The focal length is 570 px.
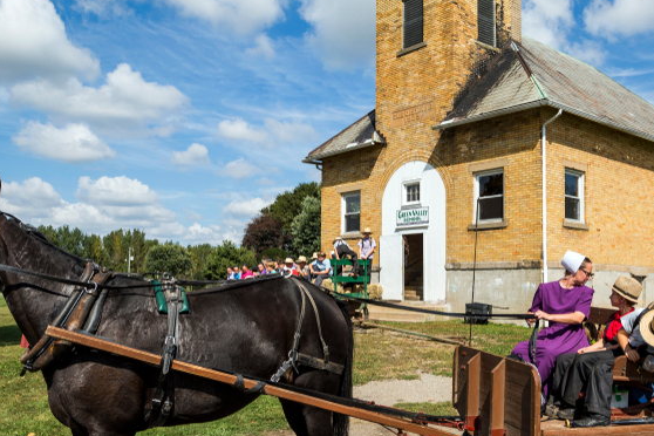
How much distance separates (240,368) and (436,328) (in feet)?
38.4

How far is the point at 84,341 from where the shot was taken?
351cm

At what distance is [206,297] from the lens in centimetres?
423

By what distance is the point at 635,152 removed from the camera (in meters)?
18.9

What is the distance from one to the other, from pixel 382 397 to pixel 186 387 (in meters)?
5.35

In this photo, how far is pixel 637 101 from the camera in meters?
23.8

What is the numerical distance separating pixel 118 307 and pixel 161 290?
0.30 meters

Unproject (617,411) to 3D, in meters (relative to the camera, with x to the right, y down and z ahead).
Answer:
(2.75, 1.84, 5.19)

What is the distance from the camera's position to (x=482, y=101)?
1721 centimetres

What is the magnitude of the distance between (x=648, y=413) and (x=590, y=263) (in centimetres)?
149

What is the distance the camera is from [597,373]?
4.52 meters

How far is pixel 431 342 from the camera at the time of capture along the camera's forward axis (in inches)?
540

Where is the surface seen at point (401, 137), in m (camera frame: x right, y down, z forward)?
(2.57, -2.71, 19.58)

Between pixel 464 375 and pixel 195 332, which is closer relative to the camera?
pixel 195 332

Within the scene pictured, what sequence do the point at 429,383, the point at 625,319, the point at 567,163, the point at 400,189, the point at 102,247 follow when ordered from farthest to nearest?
the point at 102,247
the point at 400,189
the point at 567,163
the point at 429,383
the point at 625,319

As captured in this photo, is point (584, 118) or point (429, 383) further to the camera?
point (584, 118)

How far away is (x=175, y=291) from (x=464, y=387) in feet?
8.97

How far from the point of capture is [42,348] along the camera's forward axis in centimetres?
363

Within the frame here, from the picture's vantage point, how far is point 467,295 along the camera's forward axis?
680 inches

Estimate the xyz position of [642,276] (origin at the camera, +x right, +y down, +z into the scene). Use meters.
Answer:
(10.67, 1.96, 18.70)

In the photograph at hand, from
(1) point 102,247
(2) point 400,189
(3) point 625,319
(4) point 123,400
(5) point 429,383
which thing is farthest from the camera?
(1) point 102,247

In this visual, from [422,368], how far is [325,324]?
22.9ft

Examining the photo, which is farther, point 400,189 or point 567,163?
point 400,189
